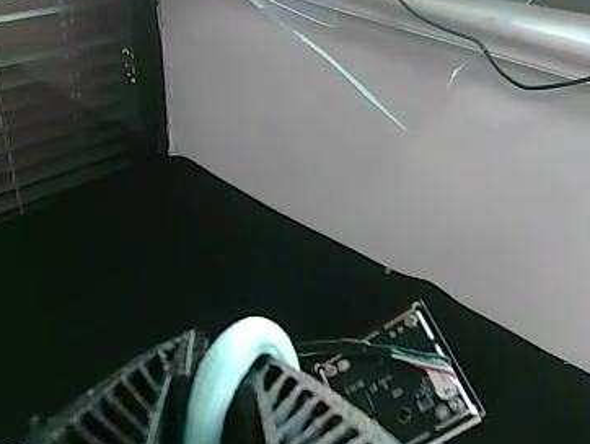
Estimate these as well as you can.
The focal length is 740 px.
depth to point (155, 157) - 91.9 centimeters
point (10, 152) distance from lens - 76.7 centimeters
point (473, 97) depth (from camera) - 57.3 centimeters
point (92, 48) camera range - 79.3 centimeters
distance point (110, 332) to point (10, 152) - 24.8 centimeters
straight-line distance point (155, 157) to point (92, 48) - 17.2 centimeters
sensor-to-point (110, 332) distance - 65.2 centimeters
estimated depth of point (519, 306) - 63.3 centimeters
